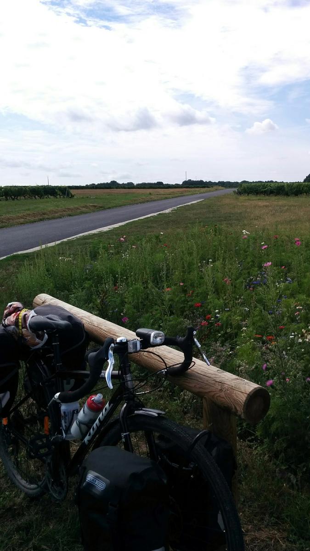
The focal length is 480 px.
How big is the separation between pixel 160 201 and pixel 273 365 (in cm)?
3946

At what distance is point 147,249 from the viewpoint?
8.10 metres

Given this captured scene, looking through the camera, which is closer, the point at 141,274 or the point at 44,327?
the point at 44,327

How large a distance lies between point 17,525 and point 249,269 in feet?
16.6

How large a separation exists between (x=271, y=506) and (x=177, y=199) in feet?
149

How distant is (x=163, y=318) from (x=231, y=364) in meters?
1.26

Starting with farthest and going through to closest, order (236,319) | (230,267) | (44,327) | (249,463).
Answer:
(230,267) > (236,319) > (249,463) > (44,327)

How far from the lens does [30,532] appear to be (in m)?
2.77

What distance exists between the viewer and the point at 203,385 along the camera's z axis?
2.44 m

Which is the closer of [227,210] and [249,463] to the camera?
[249,463]

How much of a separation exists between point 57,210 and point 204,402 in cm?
2680

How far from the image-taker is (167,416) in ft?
12.4

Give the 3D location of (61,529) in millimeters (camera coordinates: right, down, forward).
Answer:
(-528, 1438, 2744)

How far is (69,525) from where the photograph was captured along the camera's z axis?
2773mm

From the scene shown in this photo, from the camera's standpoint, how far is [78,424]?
8.42 ft

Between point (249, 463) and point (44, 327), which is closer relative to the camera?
point (44, 327)

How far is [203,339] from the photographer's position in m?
4.93

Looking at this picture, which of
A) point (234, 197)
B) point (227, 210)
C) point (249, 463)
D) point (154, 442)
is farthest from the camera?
point (234, 197)

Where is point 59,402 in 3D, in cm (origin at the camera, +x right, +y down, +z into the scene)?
(-54, 72, 274)

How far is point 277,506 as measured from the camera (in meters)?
2.82

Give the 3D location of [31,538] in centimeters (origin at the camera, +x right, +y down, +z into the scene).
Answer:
(-70, 149, 273)

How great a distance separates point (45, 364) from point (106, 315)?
302 cm

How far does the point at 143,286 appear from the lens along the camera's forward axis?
22.2ft
